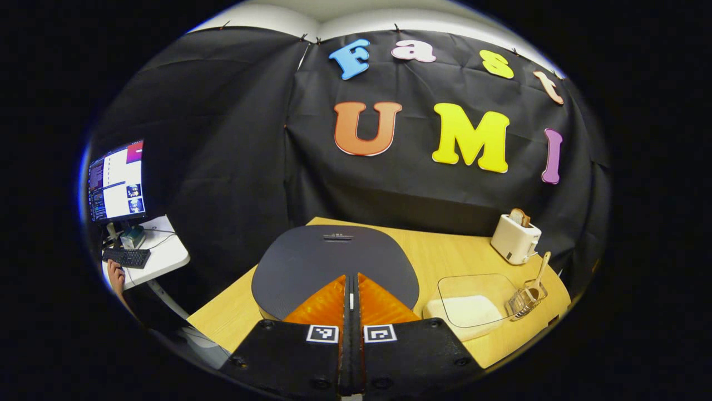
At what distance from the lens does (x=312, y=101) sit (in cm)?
72.8

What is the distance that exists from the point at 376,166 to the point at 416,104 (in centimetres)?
35.4

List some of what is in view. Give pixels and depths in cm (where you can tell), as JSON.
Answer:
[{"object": "wooden table", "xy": [445, 250], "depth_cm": 57.0}, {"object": "wooden spoon", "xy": [540, 272]}, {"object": "wire chopstick holder", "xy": [525, 301]}, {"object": "white toaster", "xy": [516, 239]}, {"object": "monitor", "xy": [118, 181]}, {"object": "rice cooker", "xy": [334, 267], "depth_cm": 19.0}]

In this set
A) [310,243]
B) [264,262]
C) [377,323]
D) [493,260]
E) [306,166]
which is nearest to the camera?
[377,323]

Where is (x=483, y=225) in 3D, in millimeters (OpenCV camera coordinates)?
(577, 120, 632)

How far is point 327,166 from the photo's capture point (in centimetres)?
75.4

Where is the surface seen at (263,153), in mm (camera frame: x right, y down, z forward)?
(-446, -267, 749)

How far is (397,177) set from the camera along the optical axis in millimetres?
690

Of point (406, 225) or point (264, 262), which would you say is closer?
point (264, 262)

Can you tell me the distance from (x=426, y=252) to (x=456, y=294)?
0.793 feet

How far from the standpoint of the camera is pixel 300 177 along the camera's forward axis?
84.6 centimetres

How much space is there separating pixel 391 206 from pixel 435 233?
24.5 centimetres

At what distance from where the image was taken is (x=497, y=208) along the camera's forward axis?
56.9 cm

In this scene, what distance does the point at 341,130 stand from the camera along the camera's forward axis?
72.1 cm

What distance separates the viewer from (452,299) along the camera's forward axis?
1.038 feet

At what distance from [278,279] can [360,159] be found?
64.1cm

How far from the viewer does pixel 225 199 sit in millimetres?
666

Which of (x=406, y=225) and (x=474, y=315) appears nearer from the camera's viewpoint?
(x=474, y=315)
